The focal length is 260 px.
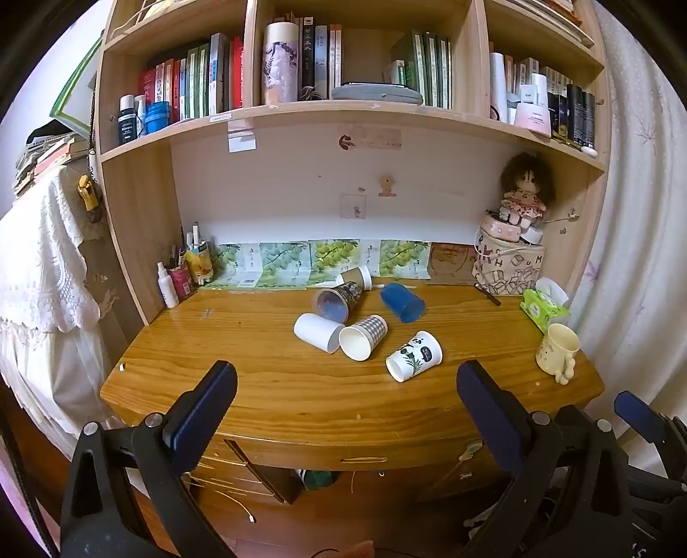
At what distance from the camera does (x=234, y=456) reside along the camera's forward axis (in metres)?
0.422

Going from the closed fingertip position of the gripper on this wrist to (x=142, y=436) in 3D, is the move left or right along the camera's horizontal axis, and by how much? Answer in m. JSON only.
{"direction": "left", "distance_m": 0.062}

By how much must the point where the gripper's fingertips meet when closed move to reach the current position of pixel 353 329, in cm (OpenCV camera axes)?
(1.7, 4.2, 34.2)

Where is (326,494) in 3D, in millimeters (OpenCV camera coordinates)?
(-70, 798, 785)

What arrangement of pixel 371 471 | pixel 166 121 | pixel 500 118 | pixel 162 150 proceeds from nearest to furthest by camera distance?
1. pixel 500 118
2. pixel 166 121
3. pixel 162 150
4. pixel 371 471

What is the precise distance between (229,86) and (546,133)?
63.6cm

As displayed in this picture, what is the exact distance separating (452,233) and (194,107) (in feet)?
2.509

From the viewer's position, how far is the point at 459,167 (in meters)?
0.632

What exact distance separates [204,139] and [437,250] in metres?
0.763

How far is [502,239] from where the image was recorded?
62.3 centimetres

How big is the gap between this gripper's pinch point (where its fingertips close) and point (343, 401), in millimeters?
319

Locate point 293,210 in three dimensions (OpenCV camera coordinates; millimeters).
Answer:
(-140, -212, 706)

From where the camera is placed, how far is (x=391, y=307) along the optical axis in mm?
605

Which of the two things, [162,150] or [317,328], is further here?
[162,150]

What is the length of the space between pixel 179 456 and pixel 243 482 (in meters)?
0.731

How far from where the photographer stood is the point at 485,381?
0.279 ft

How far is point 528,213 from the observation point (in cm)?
56.8

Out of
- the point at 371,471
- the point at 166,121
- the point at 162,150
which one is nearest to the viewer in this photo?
the point at 166,121

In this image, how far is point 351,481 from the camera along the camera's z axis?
83.6cm

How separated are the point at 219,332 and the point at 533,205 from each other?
2.846ft

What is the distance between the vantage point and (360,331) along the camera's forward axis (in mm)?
466

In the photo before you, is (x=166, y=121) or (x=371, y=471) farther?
(x=371, y=471)

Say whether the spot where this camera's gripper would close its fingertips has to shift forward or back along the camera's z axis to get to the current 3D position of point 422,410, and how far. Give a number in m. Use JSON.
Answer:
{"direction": "forward", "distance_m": 0.258}

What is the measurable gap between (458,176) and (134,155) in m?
0.865

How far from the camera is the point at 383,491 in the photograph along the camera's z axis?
0.794 metres

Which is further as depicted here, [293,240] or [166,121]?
[293,240]

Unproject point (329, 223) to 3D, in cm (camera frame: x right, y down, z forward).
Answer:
(-4.3, -17.9, 72.6)
